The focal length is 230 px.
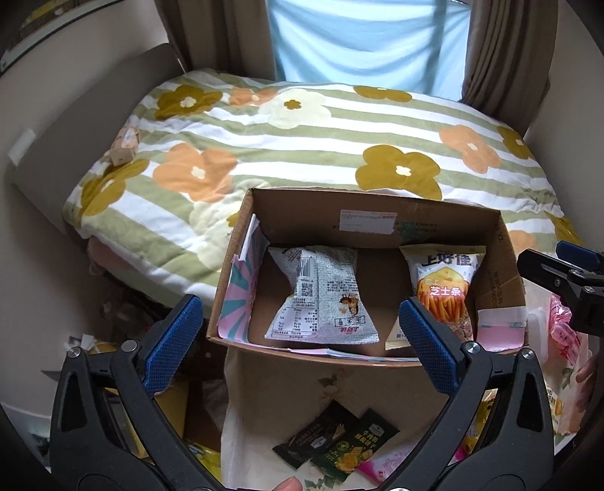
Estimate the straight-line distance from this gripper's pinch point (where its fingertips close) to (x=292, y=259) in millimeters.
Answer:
124

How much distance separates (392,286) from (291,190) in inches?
6.83

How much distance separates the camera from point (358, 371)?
0.754ft

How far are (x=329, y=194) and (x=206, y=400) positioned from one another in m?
1.06

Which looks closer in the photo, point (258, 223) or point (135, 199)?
point (258, 223)

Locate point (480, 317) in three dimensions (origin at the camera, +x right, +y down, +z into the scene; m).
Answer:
(0.230, 0.110, 0.218)

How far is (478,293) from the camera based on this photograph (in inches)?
9.38

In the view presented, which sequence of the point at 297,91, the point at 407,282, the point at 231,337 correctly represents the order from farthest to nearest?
the point at 297,91 > the point at 407,282 > the point at 231,337

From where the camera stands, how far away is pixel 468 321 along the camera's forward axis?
0.18m

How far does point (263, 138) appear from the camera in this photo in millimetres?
742

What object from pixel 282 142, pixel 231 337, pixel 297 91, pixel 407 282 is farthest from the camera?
pixel 297 91

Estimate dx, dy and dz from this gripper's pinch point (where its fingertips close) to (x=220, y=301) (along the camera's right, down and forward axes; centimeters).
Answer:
(-7.0, 2.5, 5.4)

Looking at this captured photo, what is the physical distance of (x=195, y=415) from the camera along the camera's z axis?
717 millimetres

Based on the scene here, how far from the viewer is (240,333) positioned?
226 millimetres

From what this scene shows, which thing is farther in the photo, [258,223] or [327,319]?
[258,223]

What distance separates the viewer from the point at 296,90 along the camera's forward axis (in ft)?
2.89

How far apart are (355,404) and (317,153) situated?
0.65 metres

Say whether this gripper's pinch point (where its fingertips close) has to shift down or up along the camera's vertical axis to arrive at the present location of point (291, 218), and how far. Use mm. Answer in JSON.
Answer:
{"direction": "up", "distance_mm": 51}

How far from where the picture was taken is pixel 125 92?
67.6cm

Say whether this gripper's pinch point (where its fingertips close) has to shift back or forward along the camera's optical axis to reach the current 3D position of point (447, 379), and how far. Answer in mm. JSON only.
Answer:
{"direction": "back", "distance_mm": 74}

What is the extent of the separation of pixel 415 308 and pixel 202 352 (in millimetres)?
1091

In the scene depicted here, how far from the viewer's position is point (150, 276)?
46.0 cm

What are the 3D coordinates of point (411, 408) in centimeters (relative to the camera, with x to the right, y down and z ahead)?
(13.1, 21.2, 19.3)

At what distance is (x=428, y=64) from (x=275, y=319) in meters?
1.50

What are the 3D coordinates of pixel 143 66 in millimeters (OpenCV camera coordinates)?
(-786, -822, 722)

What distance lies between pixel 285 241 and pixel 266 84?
1.12m

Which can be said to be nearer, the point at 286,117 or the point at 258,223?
the point at 258,223
